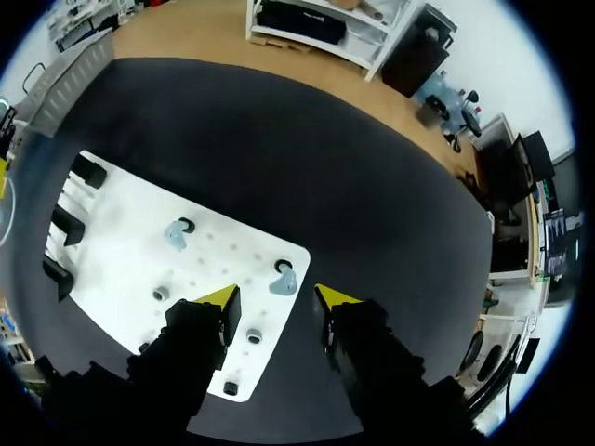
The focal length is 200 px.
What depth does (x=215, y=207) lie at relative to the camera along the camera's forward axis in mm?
157

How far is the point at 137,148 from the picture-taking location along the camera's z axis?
15.5cm

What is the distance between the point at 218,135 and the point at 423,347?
1.119 feet

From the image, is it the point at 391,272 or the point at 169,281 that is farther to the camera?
the point at 391,272

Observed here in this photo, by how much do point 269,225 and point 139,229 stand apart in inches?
4.54

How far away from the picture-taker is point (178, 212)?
0.146 metres

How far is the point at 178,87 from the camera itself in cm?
17.8

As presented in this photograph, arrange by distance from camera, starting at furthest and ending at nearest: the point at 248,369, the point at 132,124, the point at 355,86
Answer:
the point at 355,86 → the point at 132,124 → the point at 248,369

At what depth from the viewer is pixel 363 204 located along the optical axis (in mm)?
180

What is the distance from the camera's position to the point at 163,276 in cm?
13.3

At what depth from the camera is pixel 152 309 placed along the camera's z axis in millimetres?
125

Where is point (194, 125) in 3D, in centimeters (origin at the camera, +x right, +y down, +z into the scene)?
(-9.2, -9.3, 17.0)

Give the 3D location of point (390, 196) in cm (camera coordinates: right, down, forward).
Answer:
(11.2, -2.2, 18.8)

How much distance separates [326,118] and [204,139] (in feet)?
0.433

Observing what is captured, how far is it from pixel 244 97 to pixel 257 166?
92 mm

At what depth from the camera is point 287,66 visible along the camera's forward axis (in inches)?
46.08
